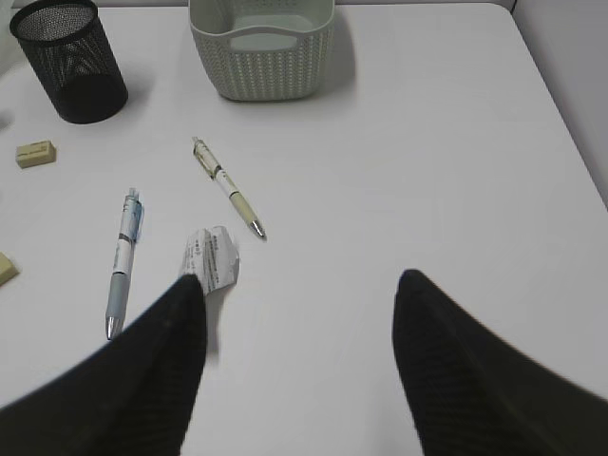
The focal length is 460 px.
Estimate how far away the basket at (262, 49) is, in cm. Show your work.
Physical size ≈ 13.2 cm
Edge pixels: (198, 50), (330, 50)
Size in the image = 330 - 198 = 132 px
Distance from the camera = focal length * physical size / size in the image = 460 * 13.2 / 132 = 46.0 cm
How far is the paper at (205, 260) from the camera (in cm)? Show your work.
Physical size ≈ 4.8 cm
Edge pixels: (179, 272), (234, 248)
Size in the image = sqrt((234 - 179)^2 + (272 - 248)^2) = 60 px
Distance from the camera = focal length * physical size / size in the image = 460 * 4.8 / 60 = 36.8 cm
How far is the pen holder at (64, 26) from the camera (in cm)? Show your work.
Physical size ≈ 7.6 cm
Edge pixels: (38, 78), (106, 39)
Size in the image = sqrt((106 - 38)^2 + (78 - 39)^2) = 78 px
Distance from the camera = focal length * physical size / size in the image = 460 * 7.6 / 78 = 44.8 cm
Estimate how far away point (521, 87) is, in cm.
52.3
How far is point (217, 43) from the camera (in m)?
0.445
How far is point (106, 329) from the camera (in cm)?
35.2
